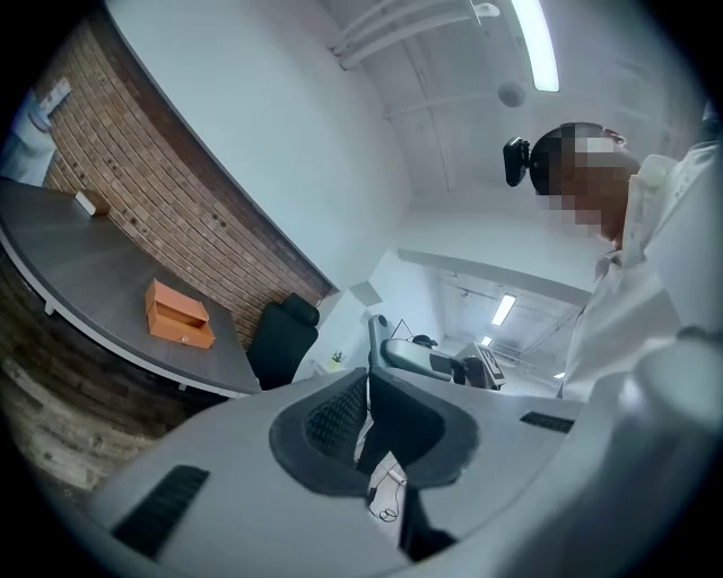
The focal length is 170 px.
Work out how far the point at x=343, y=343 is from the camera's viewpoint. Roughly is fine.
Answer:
roughly 1.7 m
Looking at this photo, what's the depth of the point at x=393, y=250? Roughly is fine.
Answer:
roughly 1.7 m
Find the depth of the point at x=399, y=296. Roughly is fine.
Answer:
roughly 2.4 m
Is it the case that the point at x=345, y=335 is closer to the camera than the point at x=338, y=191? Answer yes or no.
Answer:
no
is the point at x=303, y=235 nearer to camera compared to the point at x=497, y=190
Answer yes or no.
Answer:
yes
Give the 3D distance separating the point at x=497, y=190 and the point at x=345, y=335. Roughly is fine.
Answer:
roughly 2.4 m
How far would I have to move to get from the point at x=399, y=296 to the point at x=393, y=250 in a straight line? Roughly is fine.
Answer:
roughly 0.9 m
